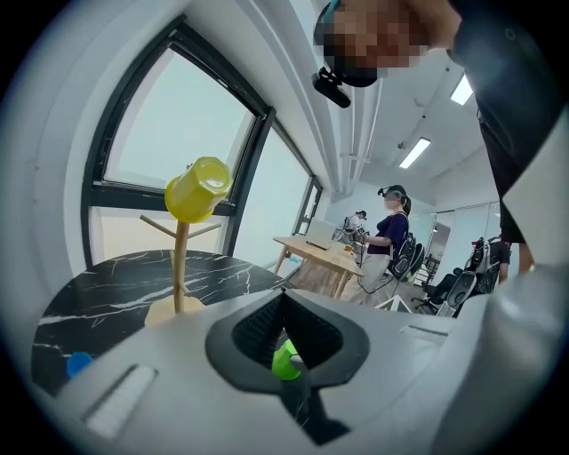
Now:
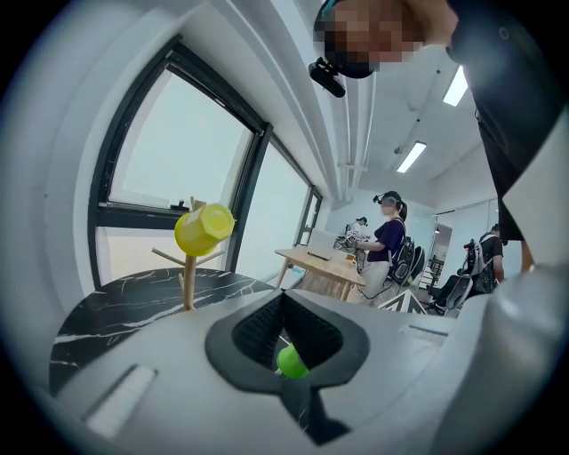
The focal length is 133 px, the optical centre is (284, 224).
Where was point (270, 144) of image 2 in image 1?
[272, 129]
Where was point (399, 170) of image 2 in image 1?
[402, 165]
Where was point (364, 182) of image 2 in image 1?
[366, 175]
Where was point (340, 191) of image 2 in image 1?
[341, 183]
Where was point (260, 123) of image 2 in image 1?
[263, 107]
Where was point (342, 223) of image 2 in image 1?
[341, 215]
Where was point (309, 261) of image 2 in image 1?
[308, 250]
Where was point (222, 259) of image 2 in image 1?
[219, 242]
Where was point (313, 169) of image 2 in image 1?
[315, 158]
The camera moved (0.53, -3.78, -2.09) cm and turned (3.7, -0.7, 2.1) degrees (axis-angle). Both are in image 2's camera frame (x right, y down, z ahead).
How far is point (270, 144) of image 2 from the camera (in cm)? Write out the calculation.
In image 1: (272, 129)
Lens distortion: too large to triangulate
Depth ≈ 121.9 cm
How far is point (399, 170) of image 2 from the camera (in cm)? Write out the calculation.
In image 1: (402, 165)
Lens distortion: too large to triangulate
Depth ≈ 256.9 cm
